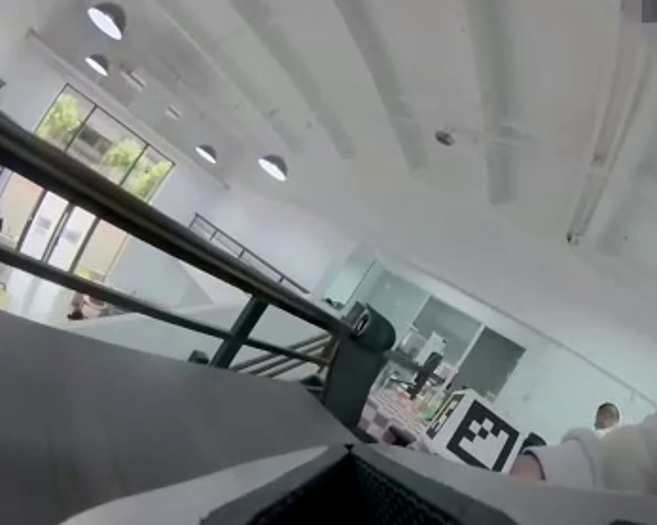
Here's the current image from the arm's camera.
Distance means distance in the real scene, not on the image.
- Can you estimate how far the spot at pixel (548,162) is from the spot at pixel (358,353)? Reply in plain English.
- I get 3.09 m.
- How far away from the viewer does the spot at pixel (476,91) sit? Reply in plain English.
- The camera is 2.55 m from the spot at pixel (476,91).
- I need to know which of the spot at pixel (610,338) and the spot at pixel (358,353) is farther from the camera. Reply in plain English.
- I'd go with the spot at pixel (610,338).
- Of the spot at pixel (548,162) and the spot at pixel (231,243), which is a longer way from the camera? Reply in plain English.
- Farther: the spot at pixel (231,243)
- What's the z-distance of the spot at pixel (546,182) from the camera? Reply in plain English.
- 2.84 m from the camera.
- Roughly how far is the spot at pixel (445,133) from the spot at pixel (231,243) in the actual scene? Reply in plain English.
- Estimated: 4.95 m.
